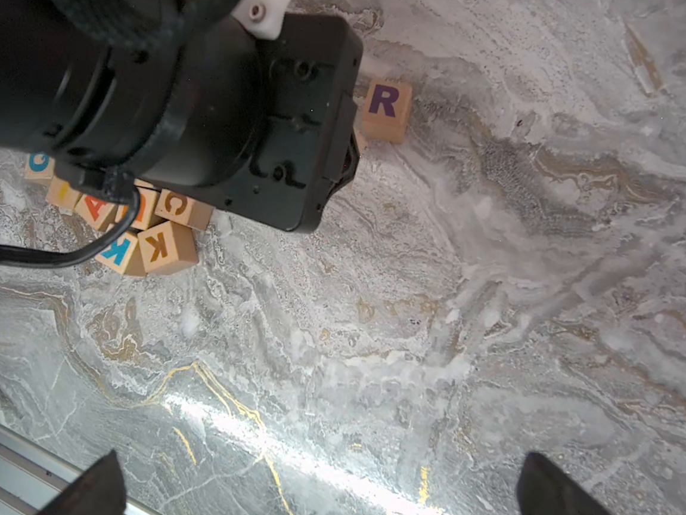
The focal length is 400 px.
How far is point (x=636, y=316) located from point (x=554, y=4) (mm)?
211 millimeters

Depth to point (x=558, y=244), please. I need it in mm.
284 millimeters

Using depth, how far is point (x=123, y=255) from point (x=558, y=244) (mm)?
314 millimeters

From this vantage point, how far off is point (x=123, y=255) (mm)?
297 millimeters

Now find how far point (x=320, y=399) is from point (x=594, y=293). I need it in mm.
197 millimeters

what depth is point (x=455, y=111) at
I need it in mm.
303 millimeters

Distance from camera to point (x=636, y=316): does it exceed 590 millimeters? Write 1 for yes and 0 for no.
0

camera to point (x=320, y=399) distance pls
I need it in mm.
295 millimeters

